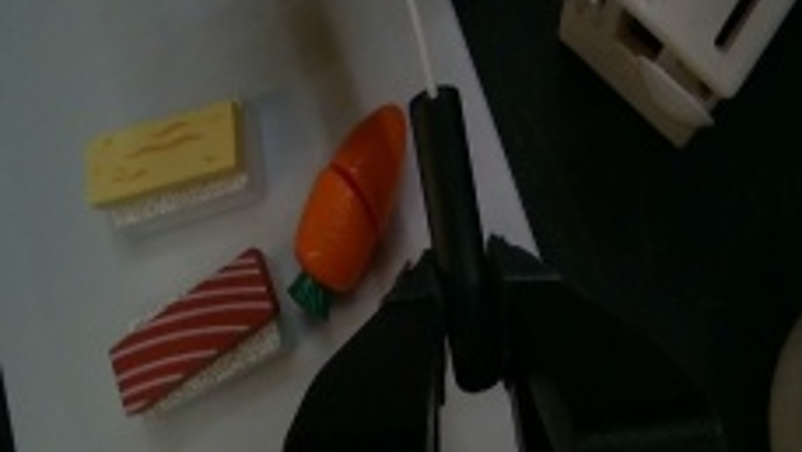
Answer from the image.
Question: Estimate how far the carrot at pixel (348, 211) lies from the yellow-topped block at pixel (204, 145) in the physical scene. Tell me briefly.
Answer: Best guess: 7.9 cm.

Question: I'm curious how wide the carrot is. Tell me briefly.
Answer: 3.4 cm or so.

